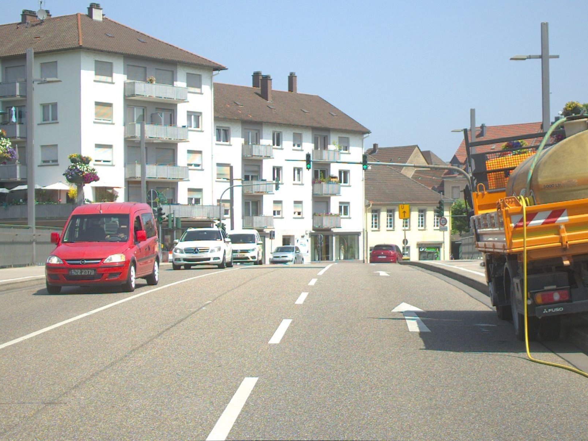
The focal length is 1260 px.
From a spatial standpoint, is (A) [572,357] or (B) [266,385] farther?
(A) [572,357]

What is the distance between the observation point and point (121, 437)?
8201 millimetres

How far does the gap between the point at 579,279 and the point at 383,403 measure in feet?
15.5

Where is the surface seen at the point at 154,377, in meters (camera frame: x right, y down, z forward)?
(-1.21, 1.36, 10.94)

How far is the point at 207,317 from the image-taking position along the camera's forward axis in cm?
1715

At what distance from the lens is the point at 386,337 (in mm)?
14619

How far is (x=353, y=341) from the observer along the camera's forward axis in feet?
46.3

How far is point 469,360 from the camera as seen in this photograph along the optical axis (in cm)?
1256

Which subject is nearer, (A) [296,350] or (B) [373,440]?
(B) [373,440]

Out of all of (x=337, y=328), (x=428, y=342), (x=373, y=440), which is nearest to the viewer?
(x=373, y=440)

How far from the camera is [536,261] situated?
13245 mm

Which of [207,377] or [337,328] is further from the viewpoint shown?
[337,328]

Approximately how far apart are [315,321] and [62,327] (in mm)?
3327

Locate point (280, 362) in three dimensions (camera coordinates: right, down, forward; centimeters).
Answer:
(-13, 136, 1209)

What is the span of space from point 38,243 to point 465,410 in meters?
32.2

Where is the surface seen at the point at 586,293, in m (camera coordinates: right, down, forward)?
(2.99, 0.74, 12.91)

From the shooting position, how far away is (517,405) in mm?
9660

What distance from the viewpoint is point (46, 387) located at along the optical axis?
1053 centimetres

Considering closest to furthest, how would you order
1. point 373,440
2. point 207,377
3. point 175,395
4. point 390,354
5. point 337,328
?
point 373,440 < point 175,395 < point 207,377 < point 390,354 < point 337,328

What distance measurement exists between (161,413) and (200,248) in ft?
111

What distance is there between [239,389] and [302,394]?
544 millimetres

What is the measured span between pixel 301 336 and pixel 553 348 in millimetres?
2954

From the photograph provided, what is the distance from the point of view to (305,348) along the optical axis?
1334 centimetres
